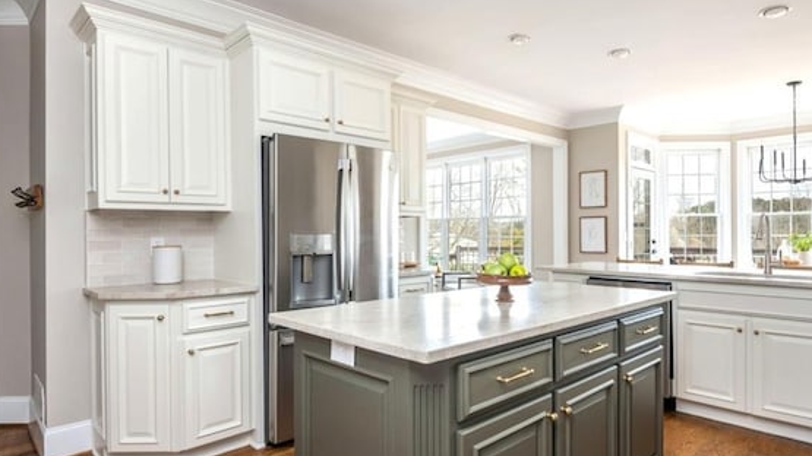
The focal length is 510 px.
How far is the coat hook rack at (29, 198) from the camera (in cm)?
292.6
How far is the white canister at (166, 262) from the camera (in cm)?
299.0
